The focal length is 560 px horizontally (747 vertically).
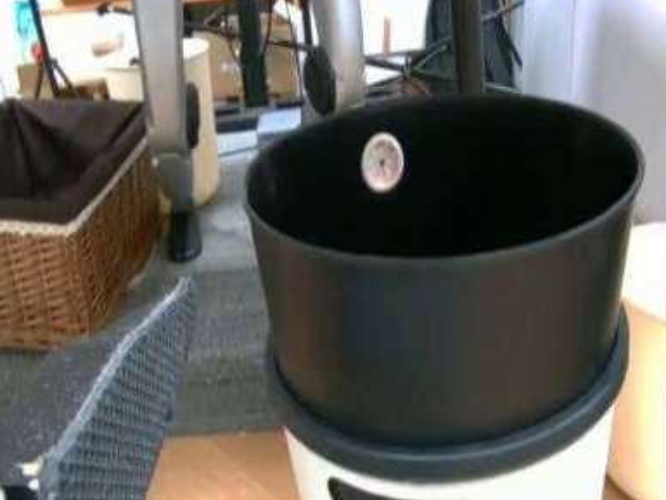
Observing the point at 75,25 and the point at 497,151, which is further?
the point at 75,25

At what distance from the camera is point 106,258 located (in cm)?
105.7

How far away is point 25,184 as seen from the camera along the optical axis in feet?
4.22

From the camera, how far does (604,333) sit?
0.27 metres

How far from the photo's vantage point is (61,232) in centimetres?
92.7

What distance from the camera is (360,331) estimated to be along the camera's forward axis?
25.4cm

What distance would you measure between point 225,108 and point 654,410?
5.115ft

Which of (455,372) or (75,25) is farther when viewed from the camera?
(75,25)

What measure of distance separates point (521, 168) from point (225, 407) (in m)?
0.69

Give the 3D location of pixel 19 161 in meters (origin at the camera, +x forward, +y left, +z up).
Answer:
(1.274, 0.676, 0.142)

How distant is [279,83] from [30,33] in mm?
1106

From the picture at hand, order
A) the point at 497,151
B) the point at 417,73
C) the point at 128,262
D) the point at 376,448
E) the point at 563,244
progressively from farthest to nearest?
1. the point at 417,73
2. the point at 128,262
3. the point at 497,151
4. the point at 376,448
5. the point at 563,244

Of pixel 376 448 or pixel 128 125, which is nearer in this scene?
pixel 376 448

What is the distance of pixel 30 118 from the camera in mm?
1273

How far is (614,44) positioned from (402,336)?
0.85 meters

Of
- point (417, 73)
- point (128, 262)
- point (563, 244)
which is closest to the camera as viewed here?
point (563, 244)

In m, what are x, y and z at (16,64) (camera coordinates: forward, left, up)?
(2.529, 1.348, 0.591)

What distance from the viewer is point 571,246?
0.23 meters

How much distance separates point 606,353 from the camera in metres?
0.28

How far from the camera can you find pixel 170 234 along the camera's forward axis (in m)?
1.23

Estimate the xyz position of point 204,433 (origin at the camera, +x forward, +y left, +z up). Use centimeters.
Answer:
(97.6, 22.0, -23.7)

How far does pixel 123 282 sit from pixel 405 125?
0.85 meters

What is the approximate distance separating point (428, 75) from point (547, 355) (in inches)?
66.16
